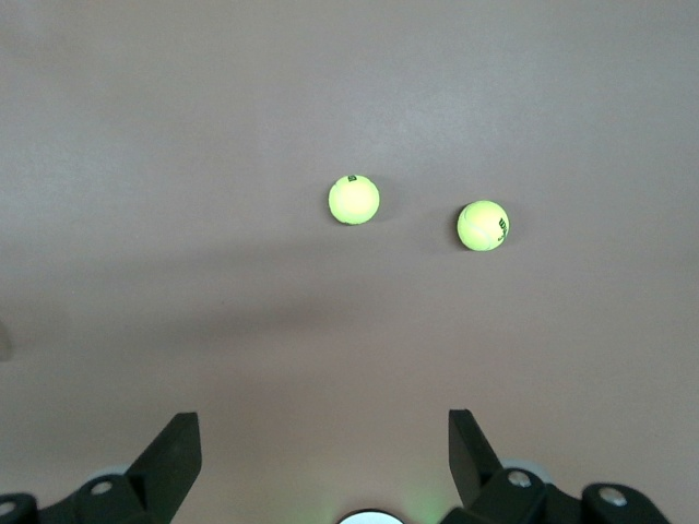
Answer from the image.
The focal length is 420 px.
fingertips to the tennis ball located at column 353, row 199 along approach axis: 39.8 cm
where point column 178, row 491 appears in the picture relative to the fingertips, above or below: below
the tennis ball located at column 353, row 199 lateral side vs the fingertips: right
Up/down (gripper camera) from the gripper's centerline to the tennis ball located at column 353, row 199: up
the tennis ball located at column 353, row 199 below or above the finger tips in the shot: above
